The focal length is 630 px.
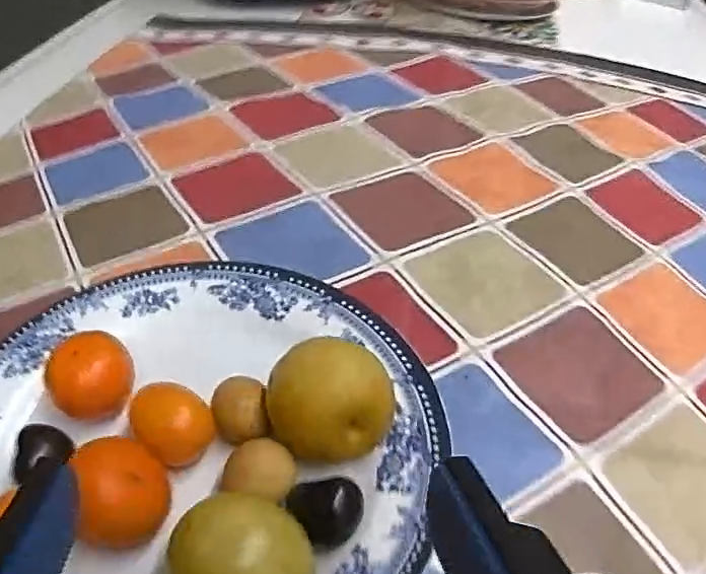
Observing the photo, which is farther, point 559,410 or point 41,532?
point 559,410

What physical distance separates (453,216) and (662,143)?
0.230 m

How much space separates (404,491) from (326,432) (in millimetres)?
38

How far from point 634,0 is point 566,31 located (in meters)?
0.274

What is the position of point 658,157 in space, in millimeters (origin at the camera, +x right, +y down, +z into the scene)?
(244, -100, 445)

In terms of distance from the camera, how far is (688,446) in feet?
0.835

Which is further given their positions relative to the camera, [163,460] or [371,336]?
[371,336]

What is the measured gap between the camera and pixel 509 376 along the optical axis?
0.285 metres

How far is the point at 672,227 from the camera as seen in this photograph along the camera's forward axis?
1.238 feet

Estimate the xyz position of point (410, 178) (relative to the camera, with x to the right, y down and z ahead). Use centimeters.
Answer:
(3.8, -7.0, 40.4)

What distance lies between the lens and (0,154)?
43.8 cm

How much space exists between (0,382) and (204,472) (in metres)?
0.110

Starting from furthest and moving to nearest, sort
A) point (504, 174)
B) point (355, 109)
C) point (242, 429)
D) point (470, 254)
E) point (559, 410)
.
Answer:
point (355, 109) → point (504, 174) → point (470, 254) → point (559, 410) → point (242, 429)

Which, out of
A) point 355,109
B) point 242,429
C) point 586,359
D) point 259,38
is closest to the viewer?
point 242,429

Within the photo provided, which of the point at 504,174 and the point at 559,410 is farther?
the point at 504,174

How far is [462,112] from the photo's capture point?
480 mm

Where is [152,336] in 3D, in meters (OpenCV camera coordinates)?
(-0.096, 0.024, 0.290)

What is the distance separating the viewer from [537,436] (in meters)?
0.260

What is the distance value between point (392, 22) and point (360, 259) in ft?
1.347

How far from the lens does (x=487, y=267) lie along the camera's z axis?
13.41 inches

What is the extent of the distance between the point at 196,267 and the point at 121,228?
8.2cm

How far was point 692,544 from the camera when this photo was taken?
0.218 m

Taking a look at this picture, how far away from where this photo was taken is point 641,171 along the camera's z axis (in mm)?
426
